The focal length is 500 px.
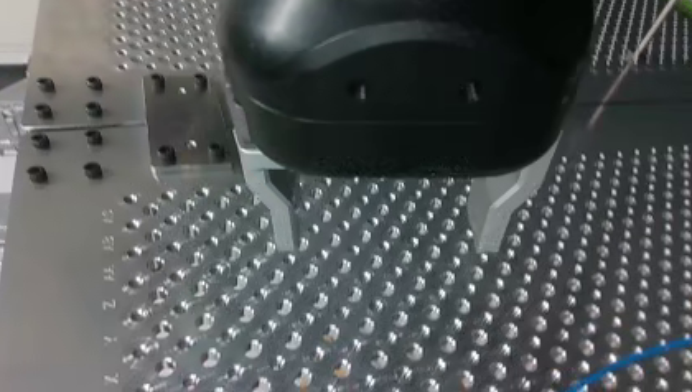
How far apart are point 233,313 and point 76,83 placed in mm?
221

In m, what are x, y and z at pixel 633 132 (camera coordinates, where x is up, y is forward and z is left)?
(0.057, 0.452, -0.259)

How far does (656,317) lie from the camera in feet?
0.99

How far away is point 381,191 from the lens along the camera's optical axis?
33.9 cm

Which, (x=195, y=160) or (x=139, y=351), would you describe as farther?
(x=195, y=160)

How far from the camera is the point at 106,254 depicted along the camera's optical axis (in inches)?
10.56

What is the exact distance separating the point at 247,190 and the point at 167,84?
0.384 feet

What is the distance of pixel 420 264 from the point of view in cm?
30.1

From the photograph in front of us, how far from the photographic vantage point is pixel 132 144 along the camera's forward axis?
12.97 inches

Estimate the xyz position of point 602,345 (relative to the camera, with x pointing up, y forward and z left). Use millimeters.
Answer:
(-85, 282, -146)

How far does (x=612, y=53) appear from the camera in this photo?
1.846 ft

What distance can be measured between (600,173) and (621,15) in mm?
364

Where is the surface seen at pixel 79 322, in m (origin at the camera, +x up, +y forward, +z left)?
(-0.060, 0.239, 0.127)

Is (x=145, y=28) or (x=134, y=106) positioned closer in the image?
(x=134, y=106)

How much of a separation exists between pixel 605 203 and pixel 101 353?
34.4 centimetres

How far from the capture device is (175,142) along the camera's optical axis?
1.082 feet

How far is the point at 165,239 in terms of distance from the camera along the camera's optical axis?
0.28 meters

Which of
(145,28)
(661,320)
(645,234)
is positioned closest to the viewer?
(661,320)

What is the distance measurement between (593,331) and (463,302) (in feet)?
0.26

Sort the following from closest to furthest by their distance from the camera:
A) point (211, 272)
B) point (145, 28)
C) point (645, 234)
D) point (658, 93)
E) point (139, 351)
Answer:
point (139, 351), point (211, 272), point (645, 234), point (145, 28), point (658, 93)

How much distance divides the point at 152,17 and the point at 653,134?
45.8cm

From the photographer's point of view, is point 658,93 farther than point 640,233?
Yes

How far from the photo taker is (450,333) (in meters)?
0.27
